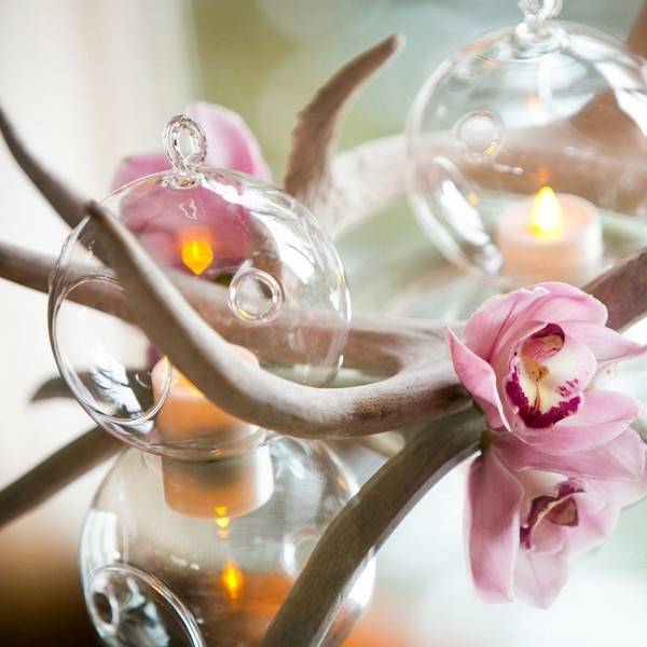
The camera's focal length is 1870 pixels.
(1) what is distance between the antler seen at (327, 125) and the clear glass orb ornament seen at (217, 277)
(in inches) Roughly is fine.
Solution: 5 in
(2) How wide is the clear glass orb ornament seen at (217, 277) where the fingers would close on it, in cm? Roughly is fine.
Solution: 10 cm
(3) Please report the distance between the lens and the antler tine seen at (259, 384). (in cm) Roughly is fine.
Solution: 56 cm
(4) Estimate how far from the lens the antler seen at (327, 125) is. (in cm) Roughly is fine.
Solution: 73 cm
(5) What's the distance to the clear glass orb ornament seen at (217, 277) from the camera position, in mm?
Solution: 611 mm
